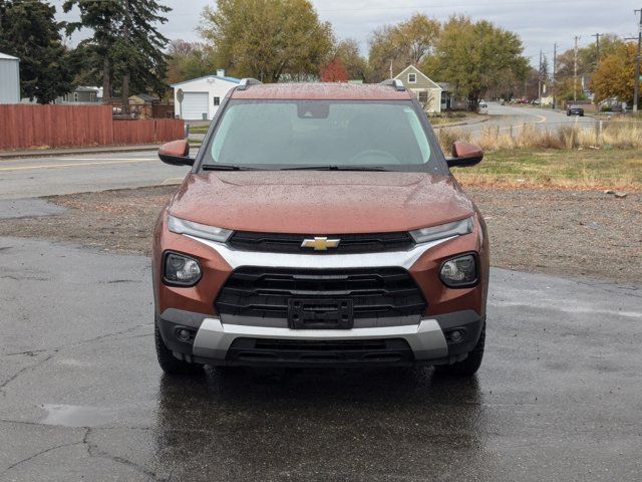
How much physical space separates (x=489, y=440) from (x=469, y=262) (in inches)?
36.4

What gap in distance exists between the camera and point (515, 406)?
14.9 ft

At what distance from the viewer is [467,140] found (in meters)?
30.0

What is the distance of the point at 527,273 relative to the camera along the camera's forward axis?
8445mm

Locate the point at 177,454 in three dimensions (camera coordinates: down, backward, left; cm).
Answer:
(102, -385, 69)

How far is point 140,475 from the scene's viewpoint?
362cm

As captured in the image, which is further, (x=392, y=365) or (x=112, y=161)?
(x=112, y=161)

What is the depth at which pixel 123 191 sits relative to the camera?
16.6 metres

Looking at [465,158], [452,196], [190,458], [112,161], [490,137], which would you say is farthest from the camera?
[490,137]

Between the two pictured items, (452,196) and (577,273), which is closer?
(452,196)

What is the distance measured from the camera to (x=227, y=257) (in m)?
4.11

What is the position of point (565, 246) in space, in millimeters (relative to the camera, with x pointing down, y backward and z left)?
(69, -10062, -3062)

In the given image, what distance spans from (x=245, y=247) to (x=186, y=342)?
0.61m

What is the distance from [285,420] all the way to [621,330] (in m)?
3.12

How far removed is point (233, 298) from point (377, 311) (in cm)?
74

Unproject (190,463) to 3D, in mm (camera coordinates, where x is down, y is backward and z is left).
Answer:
(1036, -3744, 611)

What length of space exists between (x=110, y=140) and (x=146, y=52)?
25162 millimetres

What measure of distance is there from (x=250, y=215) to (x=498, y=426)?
172 centimetres

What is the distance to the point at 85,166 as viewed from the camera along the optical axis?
2400cm

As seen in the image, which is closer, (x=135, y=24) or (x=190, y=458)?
(x=190, y=458)

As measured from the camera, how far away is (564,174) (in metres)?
21.0

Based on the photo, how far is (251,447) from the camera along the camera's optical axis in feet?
12.9

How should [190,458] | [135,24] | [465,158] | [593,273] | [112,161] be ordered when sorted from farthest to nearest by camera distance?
[135,24] > [112,161] > [593,273] > [465,158] > [190,458]
